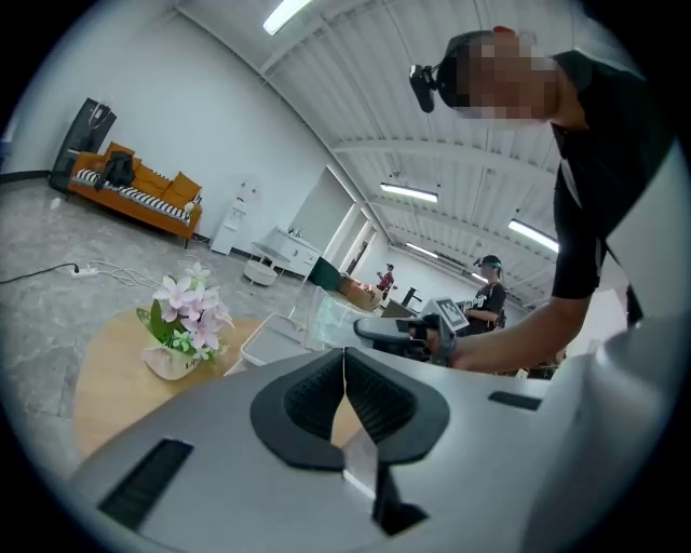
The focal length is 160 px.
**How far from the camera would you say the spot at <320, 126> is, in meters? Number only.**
2.43

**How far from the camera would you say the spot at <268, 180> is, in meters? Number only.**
2.50

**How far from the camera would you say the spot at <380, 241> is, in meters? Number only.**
5.32

